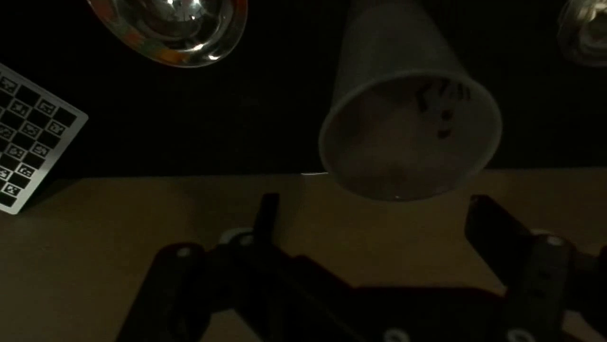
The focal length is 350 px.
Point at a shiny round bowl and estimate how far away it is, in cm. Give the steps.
Location: (184, 32)
Opposite edges: (113, 33), (242, 33)
Span in pixels = 242 - 113 = 129 px
True span ~ 10.1 cm
Distance = focal length * true span / span in pixels = 350 * 10.1 / 129 = 27.4 cm
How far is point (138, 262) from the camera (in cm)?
41.1
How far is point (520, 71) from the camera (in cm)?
33.8
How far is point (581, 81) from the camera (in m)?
0.341
